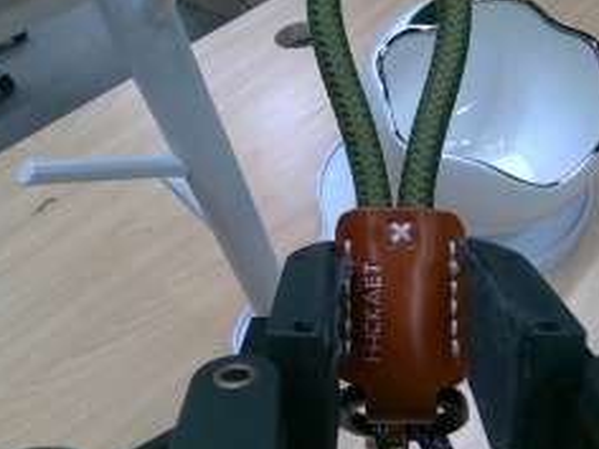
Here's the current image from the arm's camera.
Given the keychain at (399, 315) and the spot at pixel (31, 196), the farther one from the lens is the spot at pixel (31, 196).
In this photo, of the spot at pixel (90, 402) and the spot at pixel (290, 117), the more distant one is the spot at pixel (290, 117).
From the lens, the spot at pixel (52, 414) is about 298 millimeters away.
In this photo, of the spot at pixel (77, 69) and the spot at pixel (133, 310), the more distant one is the spot at pixel (77, 69).
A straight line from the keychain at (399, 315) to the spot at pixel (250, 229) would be 135 millimeters long.
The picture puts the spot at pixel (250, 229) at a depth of 222 millimeters.
